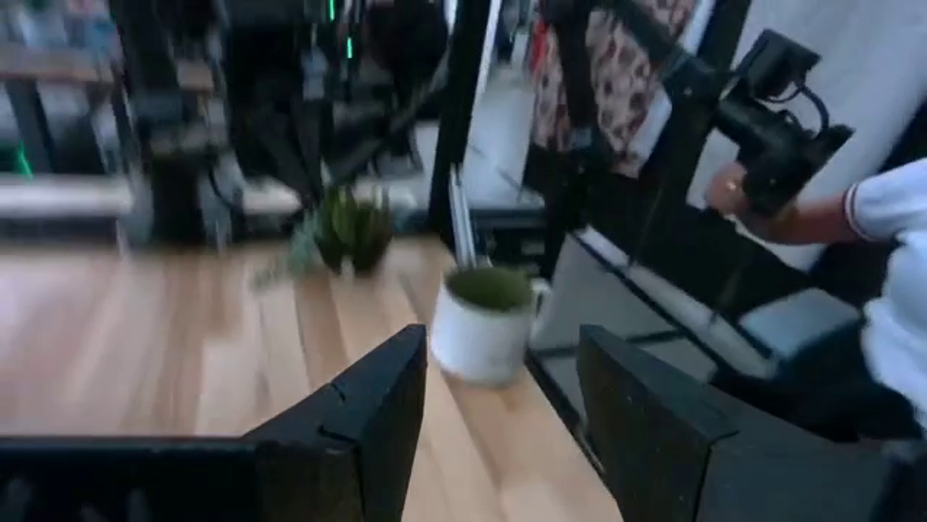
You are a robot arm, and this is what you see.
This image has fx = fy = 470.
**Question:** If the end effector travels 8.5 inches straight along where it's pointed, does it stop short of the white mug?
A) Yes
B) No
**Answer:** A

